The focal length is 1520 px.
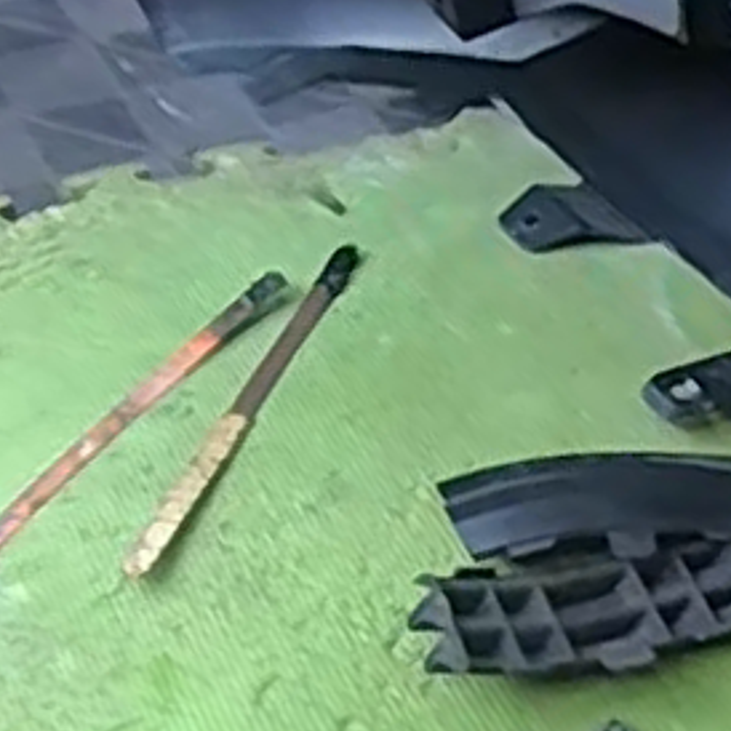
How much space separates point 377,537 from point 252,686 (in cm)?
9.2

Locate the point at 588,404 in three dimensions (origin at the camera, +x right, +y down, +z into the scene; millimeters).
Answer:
(108, 19, 734)

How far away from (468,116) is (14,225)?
28.9cm

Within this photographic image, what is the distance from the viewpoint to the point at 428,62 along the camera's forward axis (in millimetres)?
1021

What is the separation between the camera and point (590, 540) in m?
0.65

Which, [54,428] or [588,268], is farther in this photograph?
[588,268]

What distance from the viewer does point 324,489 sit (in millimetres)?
698

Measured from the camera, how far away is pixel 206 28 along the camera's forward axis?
3.626 ft

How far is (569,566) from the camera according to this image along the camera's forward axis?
0.65 metres

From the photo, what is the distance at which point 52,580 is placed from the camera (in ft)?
2.21

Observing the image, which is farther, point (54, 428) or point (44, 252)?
point (44, 252)

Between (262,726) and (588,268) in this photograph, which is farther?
(588,268)

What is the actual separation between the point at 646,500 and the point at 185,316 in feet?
0.84

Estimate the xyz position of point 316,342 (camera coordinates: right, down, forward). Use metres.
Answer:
(-0.025, -0.011, 0.764)

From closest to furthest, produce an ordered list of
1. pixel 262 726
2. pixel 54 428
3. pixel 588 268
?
pixel 262 726, pixel 54 428, pixel 588 268

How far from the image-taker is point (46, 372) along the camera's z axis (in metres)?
0.75

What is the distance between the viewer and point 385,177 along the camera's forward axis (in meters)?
0.89

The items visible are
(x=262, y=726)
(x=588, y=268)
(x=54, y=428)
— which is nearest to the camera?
(x=262, y=726)

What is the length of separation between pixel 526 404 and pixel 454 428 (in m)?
0.04

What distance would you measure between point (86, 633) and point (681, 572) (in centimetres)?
25.8

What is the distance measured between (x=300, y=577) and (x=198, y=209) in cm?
26.5

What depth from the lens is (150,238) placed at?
0.83 metres

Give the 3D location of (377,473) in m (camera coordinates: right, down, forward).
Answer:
(0.006, 0.050, 0.704)
